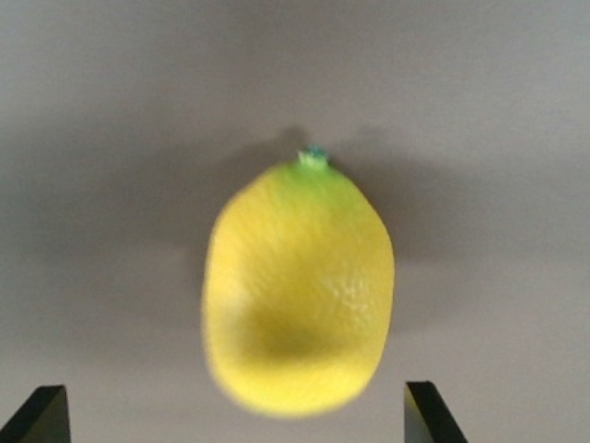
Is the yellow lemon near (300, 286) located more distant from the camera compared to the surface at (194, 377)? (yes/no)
No.
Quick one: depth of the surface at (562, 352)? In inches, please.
The camera sees the surface at (562, 352) at a depth of 9.3 inches.
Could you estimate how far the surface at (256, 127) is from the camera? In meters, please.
The distance from the camera to the surface at (256, 127) is 0.196 meters.
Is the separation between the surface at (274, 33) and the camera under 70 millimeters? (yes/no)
No.
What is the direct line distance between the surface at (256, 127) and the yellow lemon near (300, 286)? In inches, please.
From the surface at (256, 127) to the yellow lemon near (300, 286) it is 2.5 inches.
